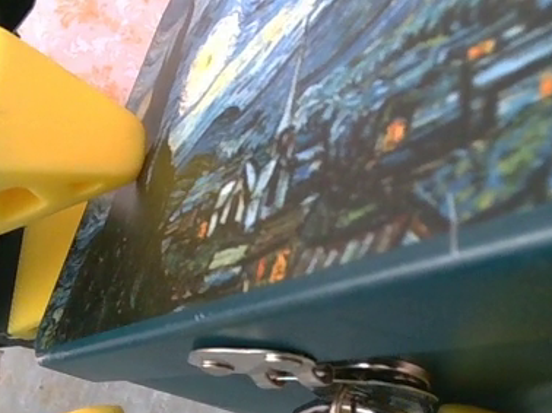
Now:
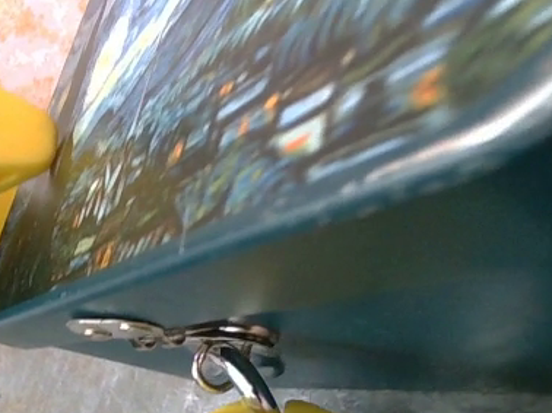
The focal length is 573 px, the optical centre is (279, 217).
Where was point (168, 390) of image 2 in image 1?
out of view
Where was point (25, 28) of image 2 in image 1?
[88, 15]
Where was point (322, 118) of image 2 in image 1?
moved
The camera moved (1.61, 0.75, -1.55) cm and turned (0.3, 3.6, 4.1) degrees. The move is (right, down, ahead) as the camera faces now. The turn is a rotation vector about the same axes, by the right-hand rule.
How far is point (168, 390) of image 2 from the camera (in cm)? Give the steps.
Same point in image 1: out of view, so can't triangulate
Estimated depth ≈ 20.8 cm
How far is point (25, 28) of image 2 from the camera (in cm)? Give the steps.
Same point in image 1: (88, 15)
Lens distortion: small
Without the rotation = (88, 15) rotated by (-0.3, -3.6, -4.1) degrees = (33, 29)
Parallax in x = 33 - 25 = 8 px, too small to triangulate
Estimated depth ≈ 62.7 cm
